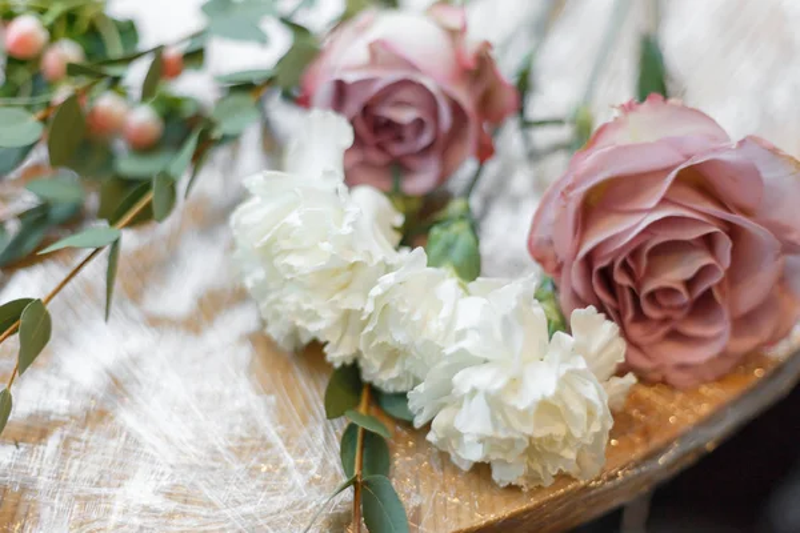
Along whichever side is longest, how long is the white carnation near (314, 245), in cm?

6.0 centimeters

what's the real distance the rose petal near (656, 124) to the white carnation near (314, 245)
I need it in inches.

3.4 inches

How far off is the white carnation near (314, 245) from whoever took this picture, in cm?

28.7 centimeters

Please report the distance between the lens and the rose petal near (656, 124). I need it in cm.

28.9 centimeters

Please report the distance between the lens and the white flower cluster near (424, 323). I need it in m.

0.277 meters

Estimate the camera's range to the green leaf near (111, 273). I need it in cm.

30.5 centimeters

